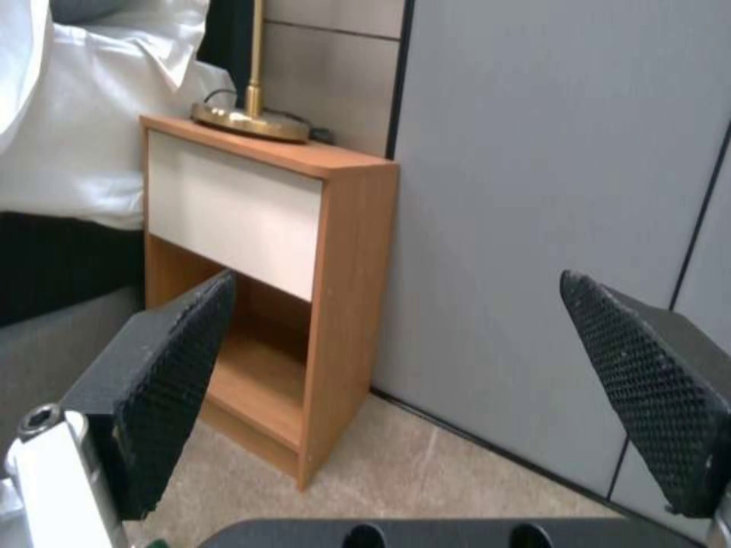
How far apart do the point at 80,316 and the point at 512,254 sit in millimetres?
813

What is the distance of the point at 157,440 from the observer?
0.082 metres

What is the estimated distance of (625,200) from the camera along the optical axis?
0.665 metres

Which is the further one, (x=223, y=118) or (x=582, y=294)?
(x=223, y=118)

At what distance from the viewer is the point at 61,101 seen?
53.8cm

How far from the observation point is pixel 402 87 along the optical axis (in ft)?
2.553

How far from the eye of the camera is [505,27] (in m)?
0.685

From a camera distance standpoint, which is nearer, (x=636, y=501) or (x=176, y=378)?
(x=176, y=378)

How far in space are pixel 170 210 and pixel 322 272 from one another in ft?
1.063

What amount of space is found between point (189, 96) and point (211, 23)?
0.192 meters

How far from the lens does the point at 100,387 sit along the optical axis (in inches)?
2.93

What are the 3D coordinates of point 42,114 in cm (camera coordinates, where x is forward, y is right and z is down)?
(51.6, -45.3, -17.1)

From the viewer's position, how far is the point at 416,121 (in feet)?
2.552

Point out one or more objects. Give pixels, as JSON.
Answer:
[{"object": "nightstand", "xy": [266, 290]}]

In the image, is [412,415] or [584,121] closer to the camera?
[584,121]

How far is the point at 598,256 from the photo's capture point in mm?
697

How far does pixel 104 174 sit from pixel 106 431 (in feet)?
2.249

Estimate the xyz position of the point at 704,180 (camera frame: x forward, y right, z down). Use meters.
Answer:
(0.619, 0.582, -0.123)
